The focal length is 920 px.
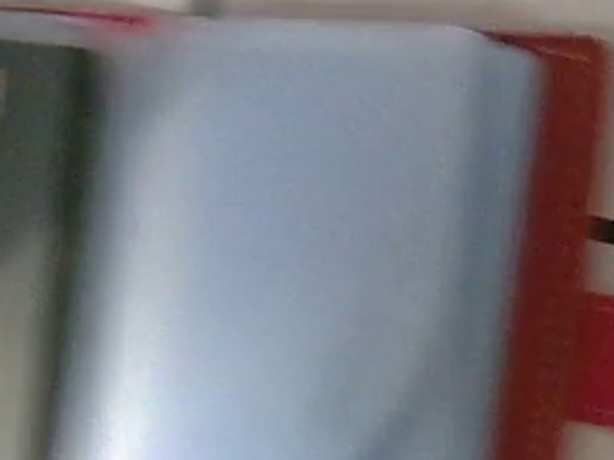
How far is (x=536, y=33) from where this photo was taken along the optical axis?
0.158 m

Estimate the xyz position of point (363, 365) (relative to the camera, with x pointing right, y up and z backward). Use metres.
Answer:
(0.009, -0.022, -0.152)

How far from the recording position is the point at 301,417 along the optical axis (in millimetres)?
154

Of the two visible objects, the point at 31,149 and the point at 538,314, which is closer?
the point at 538,314

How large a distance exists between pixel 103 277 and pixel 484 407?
0.235 ft

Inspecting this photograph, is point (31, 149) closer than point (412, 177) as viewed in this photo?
No

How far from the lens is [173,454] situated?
0.530 ft

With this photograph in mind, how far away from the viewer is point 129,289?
0.544ft

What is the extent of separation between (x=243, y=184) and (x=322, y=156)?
15 mm

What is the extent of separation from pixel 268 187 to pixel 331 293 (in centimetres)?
2.2

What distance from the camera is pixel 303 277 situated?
156mm

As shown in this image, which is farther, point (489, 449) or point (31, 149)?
point (31, 149)

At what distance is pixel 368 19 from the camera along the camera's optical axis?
0.167 metres

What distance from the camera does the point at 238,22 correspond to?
6.57 inches

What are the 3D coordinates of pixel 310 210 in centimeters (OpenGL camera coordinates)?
(0.1, 0.3, -15.6)

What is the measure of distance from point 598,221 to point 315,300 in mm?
49

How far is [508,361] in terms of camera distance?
0.149 m

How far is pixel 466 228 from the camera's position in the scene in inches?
5.87

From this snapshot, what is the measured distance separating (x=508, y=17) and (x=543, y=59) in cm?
1.2

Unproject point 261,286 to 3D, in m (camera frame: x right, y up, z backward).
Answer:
(-0.008, -0.010, -0.158)
